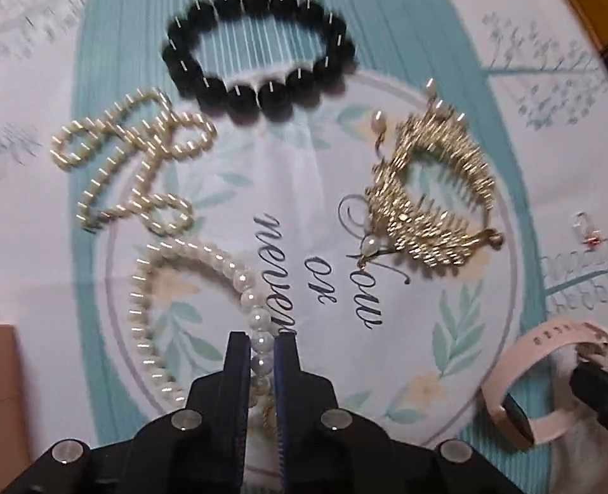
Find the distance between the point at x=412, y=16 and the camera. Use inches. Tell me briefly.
Around 7.8 inches.
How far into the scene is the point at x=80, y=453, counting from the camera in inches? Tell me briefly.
Estimated at 2.4 inches.
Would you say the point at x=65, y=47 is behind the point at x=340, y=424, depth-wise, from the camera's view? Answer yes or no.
Yes
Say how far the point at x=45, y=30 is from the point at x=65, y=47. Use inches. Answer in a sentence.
That's roughly 1.1 inches.
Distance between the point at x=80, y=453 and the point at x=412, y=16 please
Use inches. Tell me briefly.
Looks like 9.9 inches.
